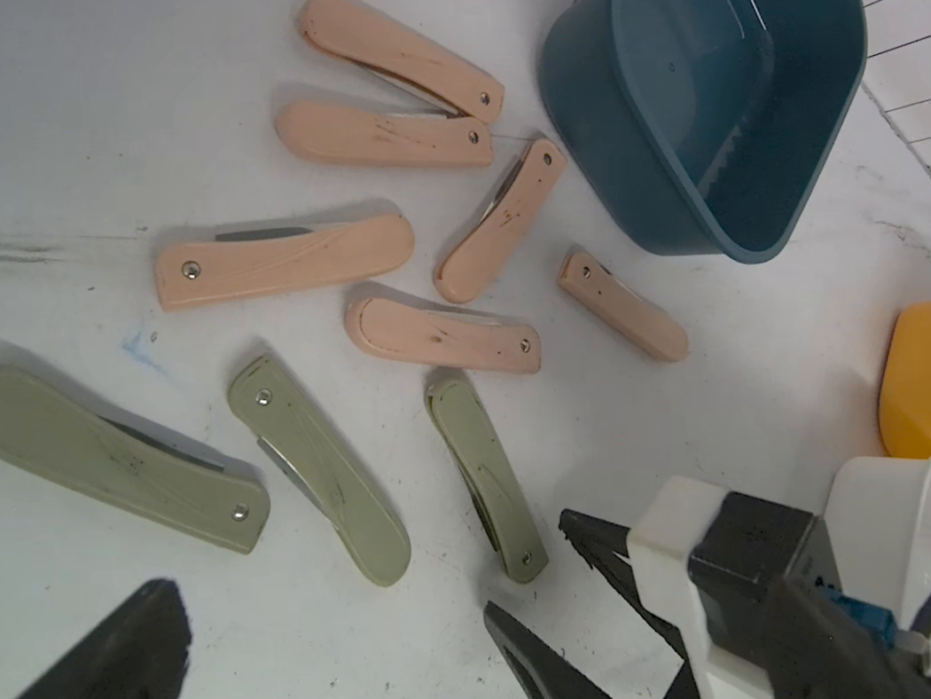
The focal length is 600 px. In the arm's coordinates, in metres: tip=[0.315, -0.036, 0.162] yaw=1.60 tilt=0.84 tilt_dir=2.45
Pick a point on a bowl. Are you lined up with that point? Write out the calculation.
Bowl: at (705, 55)
Where the gripper would land if lowered straight down: (222, 469)
Gap right in the image: about 0.296 m
Gap up in the image: about 0.218 m
Image right, in the arm's axes = (cos(yaw), sin(yaw)) = (cos(1.60), sin(1.60)) = (-0.029, 1.000)
Image up, in the arm's axes = (-sin(yaw), cos(yaw)) = (-1.000, -0.029)
Move = gap right * image right + gap up * image up = 0.296 * (-0.029, 1.000) + 0.218 * (-1.000, -0.029) = (-0.227, 0.290) m
Target = tip + move = (0.315, -0.036) + (-0.227, 0.290) = (0.088, 0.254) m
Distance to move = sqrt((-0.227)^2 + 0.290^2) = 0.368 m
Lined up (within 0.02 m)? 0.368 >= 0.02, so no
